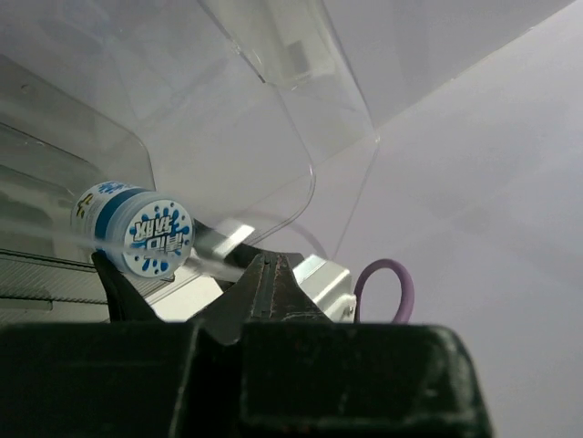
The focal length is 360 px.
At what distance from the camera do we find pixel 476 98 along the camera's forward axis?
0.70 meters

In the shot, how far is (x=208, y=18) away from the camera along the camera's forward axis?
359mm

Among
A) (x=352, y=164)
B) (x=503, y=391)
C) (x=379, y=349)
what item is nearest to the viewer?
(x=379, y=349)

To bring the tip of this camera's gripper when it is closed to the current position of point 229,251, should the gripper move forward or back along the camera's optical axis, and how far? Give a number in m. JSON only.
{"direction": "forward", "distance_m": 0.118}

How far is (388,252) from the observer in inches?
28.40

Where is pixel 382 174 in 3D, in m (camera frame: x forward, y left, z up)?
(0.748, -0.204, 0.100)

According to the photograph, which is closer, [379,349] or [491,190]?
[379,349]

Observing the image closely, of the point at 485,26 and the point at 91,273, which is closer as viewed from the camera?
the point at 91,273

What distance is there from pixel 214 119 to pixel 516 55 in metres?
0.61

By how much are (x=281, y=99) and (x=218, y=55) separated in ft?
0.49

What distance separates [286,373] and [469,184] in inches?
29.43

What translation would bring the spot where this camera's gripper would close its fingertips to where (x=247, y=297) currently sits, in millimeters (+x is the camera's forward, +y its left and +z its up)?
(-53, 5, -3)

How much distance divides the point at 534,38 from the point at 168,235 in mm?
795

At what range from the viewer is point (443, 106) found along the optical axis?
2.378ft

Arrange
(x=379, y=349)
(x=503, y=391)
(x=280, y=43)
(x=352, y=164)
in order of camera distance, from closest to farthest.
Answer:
1. (x=379, y=349)
2. (x=280, y=43)
3. (x=503, y=391)
4. (x=352, y=164)

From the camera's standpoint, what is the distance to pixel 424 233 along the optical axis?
70.1cm

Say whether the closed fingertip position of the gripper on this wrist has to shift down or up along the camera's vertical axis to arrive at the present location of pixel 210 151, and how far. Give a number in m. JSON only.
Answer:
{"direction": "up", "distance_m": 0.126}

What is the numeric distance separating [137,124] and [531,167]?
669 mm

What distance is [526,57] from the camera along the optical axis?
2.240 ft

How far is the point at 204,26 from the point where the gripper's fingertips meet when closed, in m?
0.32

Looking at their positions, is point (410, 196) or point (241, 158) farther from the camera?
point (410, 196)

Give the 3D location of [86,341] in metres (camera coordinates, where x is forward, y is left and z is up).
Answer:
(0.033, 0.019, -0.011)

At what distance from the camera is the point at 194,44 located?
1.243 ft

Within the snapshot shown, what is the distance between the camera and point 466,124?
702 millimetres

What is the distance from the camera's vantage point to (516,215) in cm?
64.5

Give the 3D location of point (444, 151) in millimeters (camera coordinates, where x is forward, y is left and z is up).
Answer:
(709, -320, 142)

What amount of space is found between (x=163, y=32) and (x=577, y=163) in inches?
27.42
